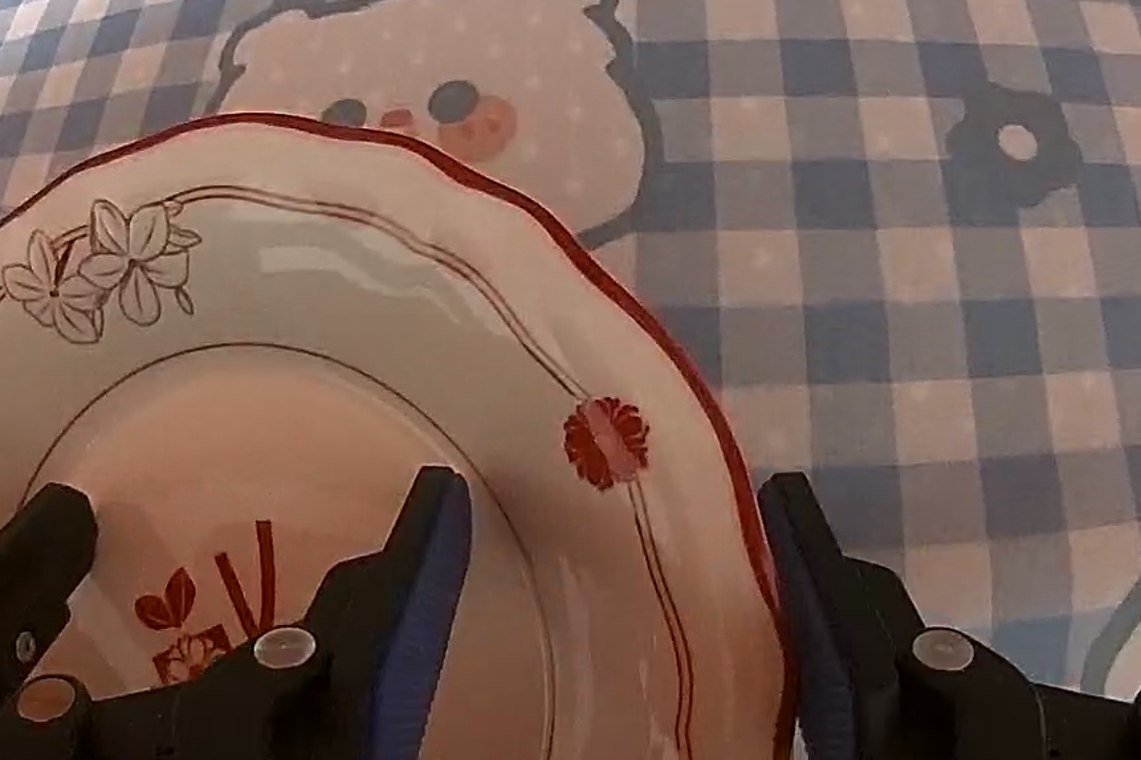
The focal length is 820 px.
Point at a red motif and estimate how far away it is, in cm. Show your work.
Pixel: (610, 434)
Endpoints: (605, 397), (605, 489)
Apparent size = 489 - 397 = 92 px
True size ~ 1.2 cm
Depth = focal length * true size / apparent size = 820 * 1.2 / 92 = 10.7 cm
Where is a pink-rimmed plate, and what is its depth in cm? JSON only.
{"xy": [233, 327], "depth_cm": 14.5}
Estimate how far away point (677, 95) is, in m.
0.157
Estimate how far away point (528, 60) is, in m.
0.163
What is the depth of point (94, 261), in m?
0.132
